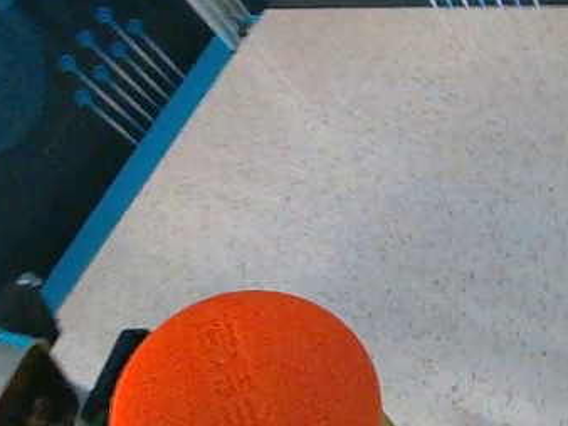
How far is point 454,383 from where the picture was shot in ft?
1.44

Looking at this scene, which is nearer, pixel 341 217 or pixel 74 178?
pixel 341 217

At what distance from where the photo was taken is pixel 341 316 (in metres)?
0.52

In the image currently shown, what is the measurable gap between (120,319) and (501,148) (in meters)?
0.40

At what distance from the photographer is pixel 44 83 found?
0.75 meters

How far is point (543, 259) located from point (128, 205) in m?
0.49

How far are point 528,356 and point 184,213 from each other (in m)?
0.40

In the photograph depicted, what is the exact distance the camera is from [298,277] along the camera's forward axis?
1.861 feet

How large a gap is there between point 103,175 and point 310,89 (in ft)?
0.96

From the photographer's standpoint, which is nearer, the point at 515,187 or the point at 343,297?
the point at 515,187

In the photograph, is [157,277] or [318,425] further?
[157,277]

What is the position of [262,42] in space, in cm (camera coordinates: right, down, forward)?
(-2.5, -20.8, 80.6)

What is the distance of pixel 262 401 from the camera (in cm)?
11.3

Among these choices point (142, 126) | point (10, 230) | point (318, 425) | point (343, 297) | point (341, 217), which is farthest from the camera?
point (142, 126)

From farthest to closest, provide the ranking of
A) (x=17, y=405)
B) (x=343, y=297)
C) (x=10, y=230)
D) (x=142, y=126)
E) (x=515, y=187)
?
(x=142, y=126) → (x=10, y=230) → (x=343, y=297) → (x=515, y=187) → (x=17, y=405)

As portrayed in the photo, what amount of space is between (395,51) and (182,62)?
12.92 inches

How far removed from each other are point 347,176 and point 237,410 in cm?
49.8

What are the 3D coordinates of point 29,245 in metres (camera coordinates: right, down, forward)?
(-0.297, 0.038, 0.777)

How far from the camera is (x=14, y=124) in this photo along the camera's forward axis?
0.74 metres

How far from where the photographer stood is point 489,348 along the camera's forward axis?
438mm

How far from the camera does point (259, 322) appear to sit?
12.4 centimetres

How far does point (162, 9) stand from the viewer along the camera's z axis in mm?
836

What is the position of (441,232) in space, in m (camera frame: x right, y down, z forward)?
(0.123, 0.015, 0.512)
